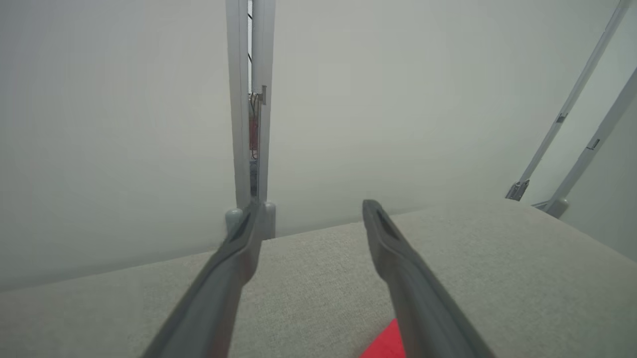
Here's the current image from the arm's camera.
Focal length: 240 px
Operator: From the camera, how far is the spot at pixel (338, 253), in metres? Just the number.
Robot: 0.301
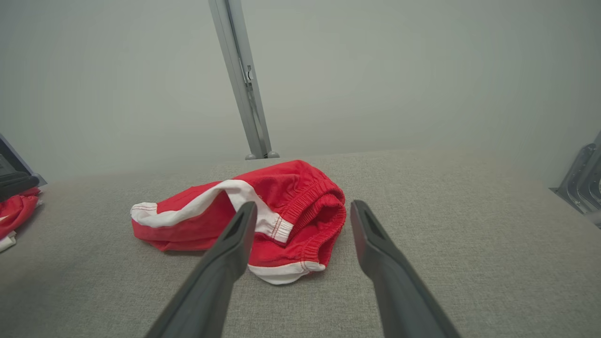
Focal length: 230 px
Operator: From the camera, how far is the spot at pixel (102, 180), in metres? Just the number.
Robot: 0.487
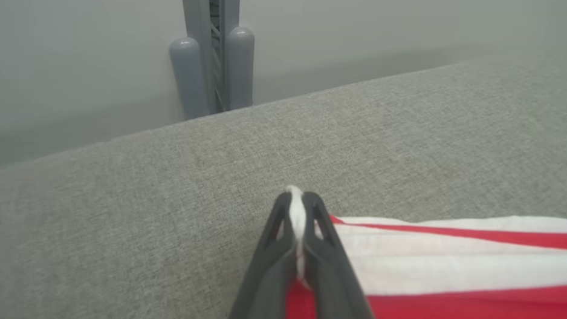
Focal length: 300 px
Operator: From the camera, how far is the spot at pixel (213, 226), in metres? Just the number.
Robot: 0.129
